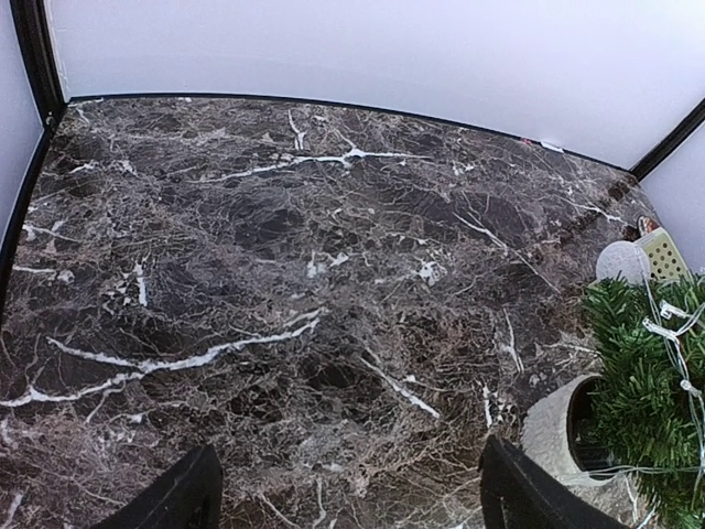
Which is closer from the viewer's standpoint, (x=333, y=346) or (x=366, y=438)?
(x=366, y=438)

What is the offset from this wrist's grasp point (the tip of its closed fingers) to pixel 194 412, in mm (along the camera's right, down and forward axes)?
(-110, 52, 154)

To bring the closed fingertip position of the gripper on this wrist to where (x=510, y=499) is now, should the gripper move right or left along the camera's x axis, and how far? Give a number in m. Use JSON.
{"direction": "right", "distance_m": 0.037}

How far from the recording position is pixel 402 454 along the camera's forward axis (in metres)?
0.273

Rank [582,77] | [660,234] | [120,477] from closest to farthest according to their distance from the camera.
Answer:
1. [120,477]
2. [660,234]
3. [582,77]

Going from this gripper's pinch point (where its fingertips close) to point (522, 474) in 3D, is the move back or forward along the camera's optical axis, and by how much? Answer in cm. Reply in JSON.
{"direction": "back", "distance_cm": 2.4}

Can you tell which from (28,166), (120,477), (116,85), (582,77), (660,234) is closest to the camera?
(120,477)

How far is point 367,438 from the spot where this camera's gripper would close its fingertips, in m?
0.198

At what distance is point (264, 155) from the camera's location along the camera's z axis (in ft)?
1.258

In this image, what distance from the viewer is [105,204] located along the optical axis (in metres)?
0.303

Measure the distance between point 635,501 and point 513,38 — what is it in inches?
24.58

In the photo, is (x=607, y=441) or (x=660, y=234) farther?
(x=660, y=234)

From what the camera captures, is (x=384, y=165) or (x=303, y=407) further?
(x=384, y=165)

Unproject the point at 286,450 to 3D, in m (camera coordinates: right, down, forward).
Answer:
(-0.041, 0.134, 0.252)

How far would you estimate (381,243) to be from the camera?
0.370m

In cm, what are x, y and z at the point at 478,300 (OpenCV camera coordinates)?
(13.9, 3.5, 37.0)

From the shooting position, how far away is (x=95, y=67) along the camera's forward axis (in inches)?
13.83

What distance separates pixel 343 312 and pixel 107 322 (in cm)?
19.7

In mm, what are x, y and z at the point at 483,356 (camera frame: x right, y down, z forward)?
(134, 87, 339)

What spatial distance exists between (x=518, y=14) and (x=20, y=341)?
65.4 centimetres

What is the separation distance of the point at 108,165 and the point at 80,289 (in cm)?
13.7

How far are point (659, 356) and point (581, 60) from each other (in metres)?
0.514

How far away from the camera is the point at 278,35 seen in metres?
0.386

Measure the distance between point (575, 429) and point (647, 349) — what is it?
0.477 feet

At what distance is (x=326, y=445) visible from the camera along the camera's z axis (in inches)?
10.32

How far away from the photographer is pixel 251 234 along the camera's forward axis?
1.094 feet

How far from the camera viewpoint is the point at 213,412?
25.0cm
